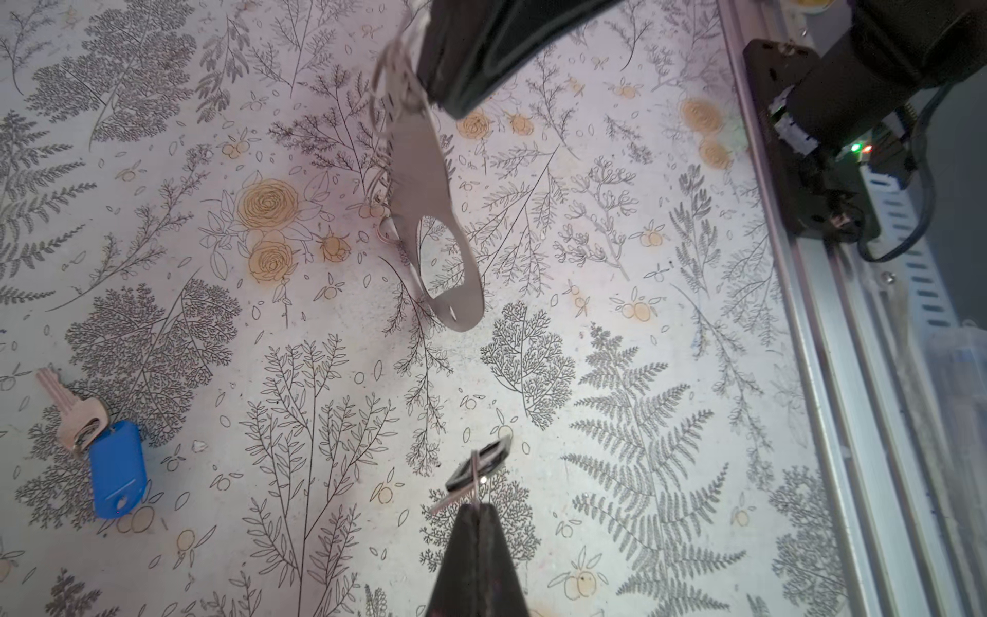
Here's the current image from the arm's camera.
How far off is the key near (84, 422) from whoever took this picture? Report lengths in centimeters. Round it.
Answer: 18 cm.
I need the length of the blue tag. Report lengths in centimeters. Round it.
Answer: 5 cm.
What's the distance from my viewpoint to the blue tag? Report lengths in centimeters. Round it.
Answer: 17 cm.
